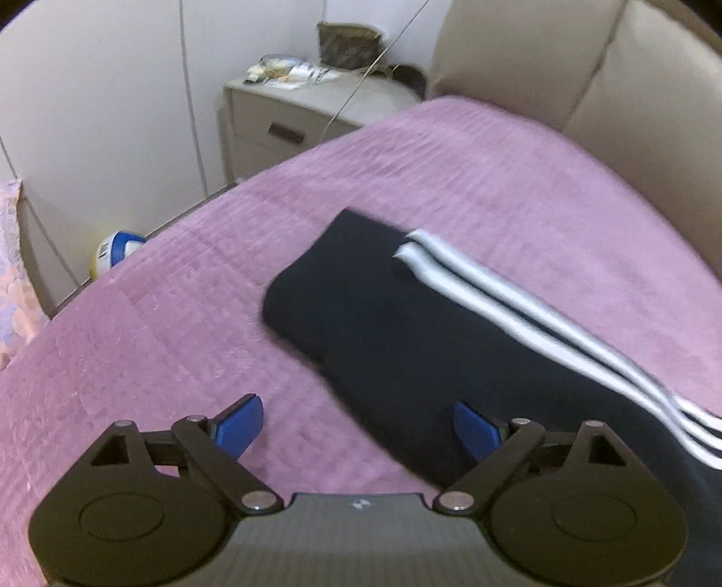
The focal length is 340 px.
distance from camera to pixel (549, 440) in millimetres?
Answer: About 84 mm from the camera.
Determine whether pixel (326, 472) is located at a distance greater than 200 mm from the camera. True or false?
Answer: false
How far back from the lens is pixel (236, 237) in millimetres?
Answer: It's 245 mm away.
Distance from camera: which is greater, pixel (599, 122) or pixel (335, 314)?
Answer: Pixel (599, 122) is farther.
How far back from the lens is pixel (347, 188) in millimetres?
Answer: 292 mm, roughly.
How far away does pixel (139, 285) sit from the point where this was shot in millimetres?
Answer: It's roughly 210 mm from the lens.
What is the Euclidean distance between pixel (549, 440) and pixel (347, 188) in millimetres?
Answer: That's roughly 265 mm.
